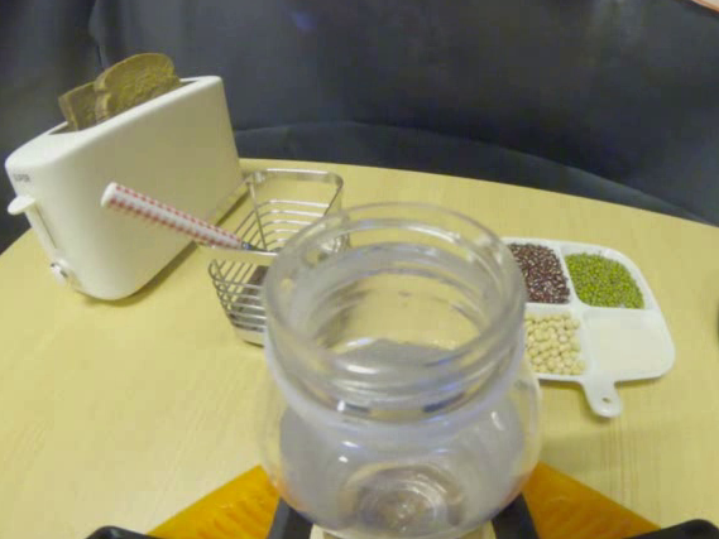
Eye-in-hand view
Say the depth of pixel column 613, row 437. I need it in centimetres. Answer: 19.9 centimetres
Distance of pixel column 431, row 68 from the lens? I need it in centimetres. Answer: 53.0 centimetres
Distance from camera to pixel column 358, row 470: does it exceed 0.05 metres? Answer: yes
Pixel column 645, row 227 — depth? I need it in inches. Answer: 14.5 inches
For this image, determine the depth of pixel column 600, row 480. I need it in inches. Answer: 7.0 inches
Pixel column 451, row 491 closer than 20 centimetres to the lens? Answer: yes
